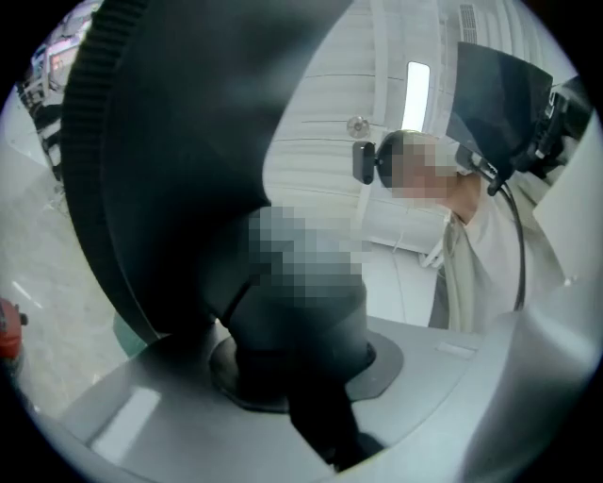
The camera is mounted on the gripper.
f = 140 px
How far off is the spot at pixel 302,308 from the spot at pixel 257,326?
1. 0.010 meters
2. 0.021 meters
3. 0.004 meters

2

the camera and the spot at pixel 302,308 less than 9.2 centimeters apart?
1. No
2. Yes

2

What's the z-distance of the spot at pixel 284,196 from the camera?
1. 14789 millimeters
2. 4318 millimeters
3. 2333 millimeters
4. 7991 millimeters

3

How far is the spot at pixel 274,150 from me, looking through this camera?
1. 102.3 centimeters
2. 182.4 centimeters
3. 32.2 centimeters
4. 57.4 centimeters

2

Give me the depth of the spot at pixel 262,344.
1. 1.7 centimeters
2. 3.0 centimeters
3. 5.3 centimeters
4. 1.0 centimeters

3

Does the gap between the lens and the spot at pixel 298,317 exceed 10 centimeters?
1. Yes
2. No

2

